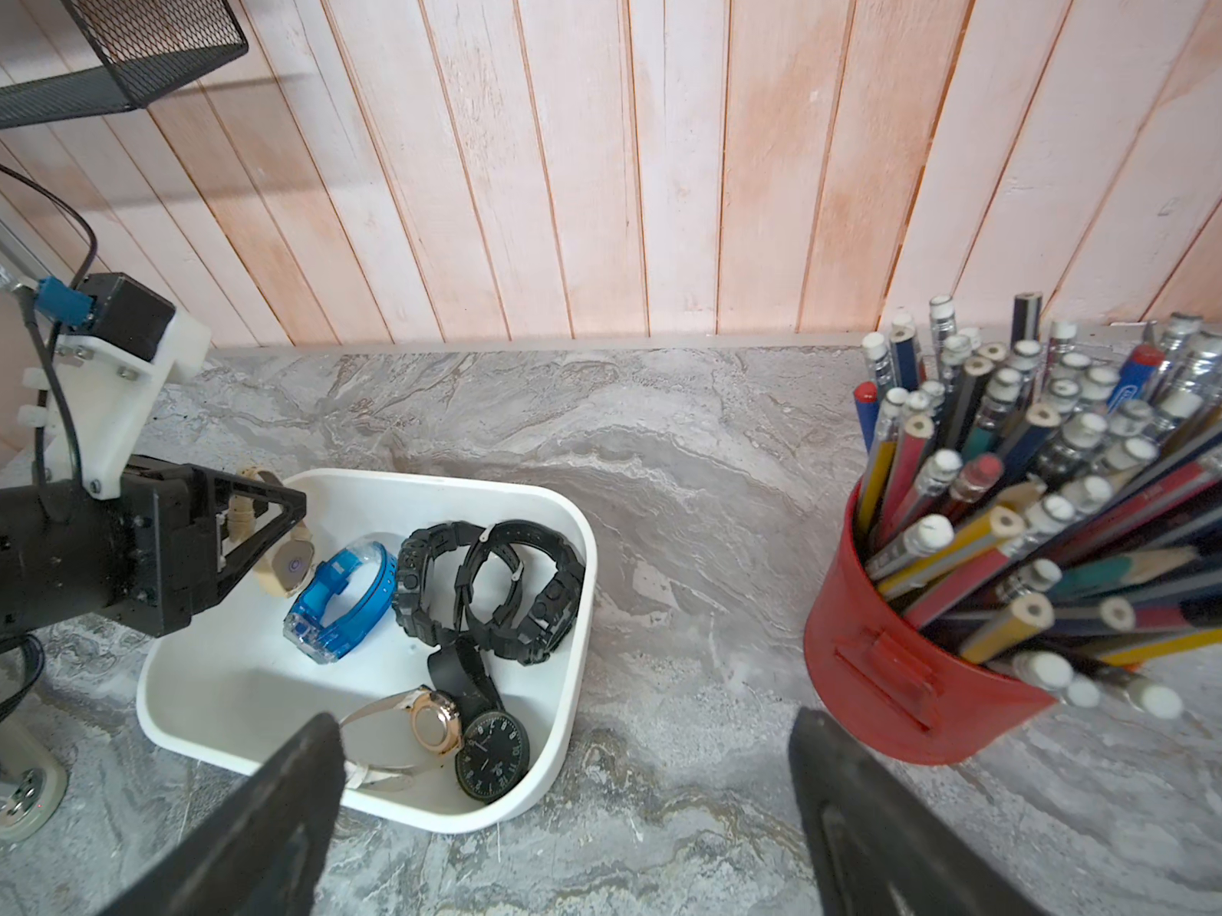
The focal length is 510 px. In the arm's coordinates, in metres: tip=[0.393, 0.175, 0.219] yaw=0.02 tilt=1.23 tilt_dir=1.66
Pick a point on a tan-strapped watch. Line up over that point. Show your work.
Tan-strapped watch: pixel (282, 565)
Where the gripper would land: (661, 883)
Error right in the image ≈ -0.225 m
Error up in the image ≈ 0.151 m
Image right, in the arm's axes = (cos(yaw), sin(yaw)) = (cos(0.02), sin(0.02)) = (1.000, 0.020)
Image up, in the arm's axes = (-sin(yaw), cos(yaw)) = (-0.020, 1.000)
Move = error right * image right + error up * image up = -0.225 * (1.000, 0.020) + 0.151 * (-0.020, 1.000) = (-0.228, 0.146) m
Goal = tip + move = (0.393, 0.175) + (-0.228, 0.146) = (0.165, 0.321) m
Length of the move = sqrt((-0.228)^2 + 0.146^2) = 0.271 m
Lined up before the move (within 0.02 m)? 0.271 >= 0.02, so no
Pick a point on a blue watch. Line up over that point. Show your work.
Blue watch: pixel (340, 603)
Where the gripper would land: (661, 883)
Error right in the image ≈ -0.203 m
Error up in the image ≈ 0.143 m
Image right, in the arm's axes = (cos(yaw), sin(yaw)) = (cos(0.02), sin(0.02)) = (1.000, 0.020)
Image up, in the arm's axes = (-sin(yaw), cos(yaw)) = (-0.020, 1.000)
Move = error right * image right + error up * image up = -0.203 * (1.000, 0.020) + 0.143 * (-0.020, 1.000) = (-0.206, 0.139) m
Goal = tip + move = (0.393, 0.175) + (-0.206, 0.139) = (0.187, 0.314) m
Length of the move = sqrt((-0.206)^2 + 0.139^2) = 0.249 m
Lined up before the move (within 0.02 m)? 0.249 >= 0.02, so no
